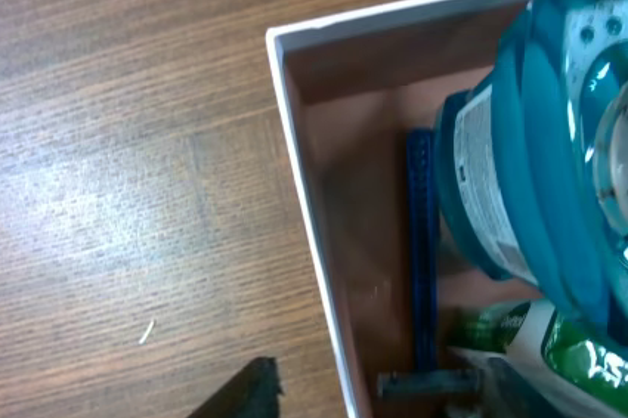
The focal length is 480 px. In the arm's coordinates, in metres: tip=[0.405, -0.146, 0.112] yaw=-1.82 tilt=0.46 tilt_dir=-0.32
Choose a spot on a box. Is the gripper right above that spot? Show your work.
Box: pixel (371, 62)
Going straight down, the gripper lands at: (369, 285)
Gap right in the picture ≈ -0.001 m
Gap up in the picture ≈ 0.085 m
Picture right, in the arm's axes = (cos(yaw), sin(yaw)) = (cos(-1.82), sin(-1.82)) = (-0.247, -0.969)
Picture up, in the arm's axes = (-sin(yaw), cos(yaw)) = (0.969, -0.247)
Move = gap right × picture right + gap up × picture up = -0.001 × (-0.247, -0.969) + 0.085 × (0.969, -0.247) = (0.083, -0.020) m
Goal = tip + move = (0.405, -0.146) + (0.083, -0.020) = (0.488, -0.166) m
Distance to move = √(0.083² + (-0.020)²) = 0.085 m
Lined up (within 0.02 m)? 0.085 ≥ 0.02, so no
